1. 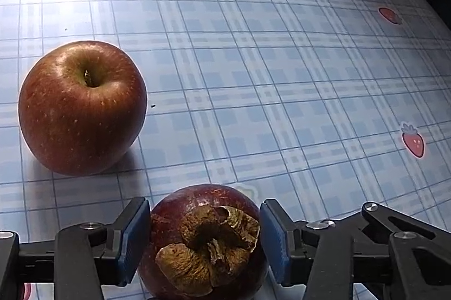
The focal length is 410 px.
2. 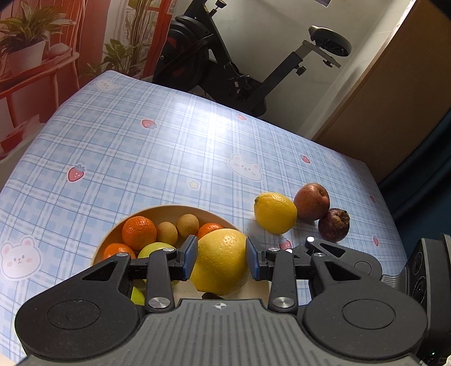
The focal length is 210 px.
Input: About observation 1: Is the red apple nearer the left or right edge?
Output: left
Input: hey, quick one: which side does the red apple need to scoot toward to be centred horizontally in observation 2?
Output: left
